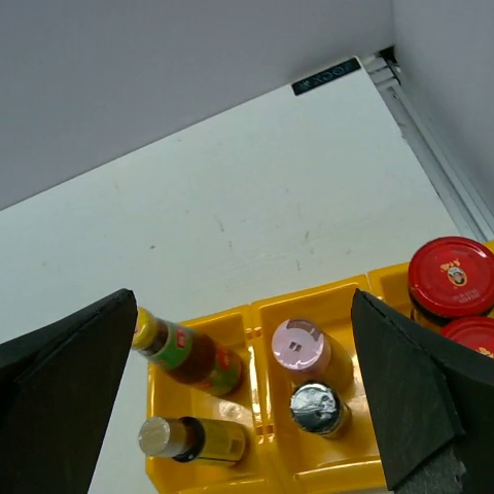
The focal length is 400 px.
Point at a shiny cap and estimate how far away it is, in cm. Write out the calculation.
Location: (319, 409)
Edge pixels: (290, 401), (340, 414)
Span in pixels = √((340 − 290)² + (414 − 401)²) = 52 px
True span ≈ 4.0 cm
Distance from the camera = focal length × true span / span in pixels = 400 × 4.0 / 52 = 30.8 cm
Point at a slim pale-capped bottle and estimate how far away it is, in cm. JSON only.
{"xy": [179, 439], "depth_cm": 31.3}
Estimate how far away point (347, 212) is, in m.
0.518
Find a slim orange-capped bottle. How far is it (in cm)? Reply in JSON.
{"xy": [183, 353], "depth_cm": 35.2}
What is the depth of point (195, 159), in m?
0.656
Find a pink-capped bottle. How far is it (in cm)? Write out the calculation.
Location: (301, 347)
Edge pixels: (293, 378), (328, 337)
Span in pixels = √((328 − 293)² + (378 − 337)²) = 54 px
True span ≈ 4.7 cm
Distance from the camera = focal length × true span / span in pixels = 400 × 4.7 / 54 = 34.8 cm
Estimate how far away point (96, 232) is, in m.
0.653
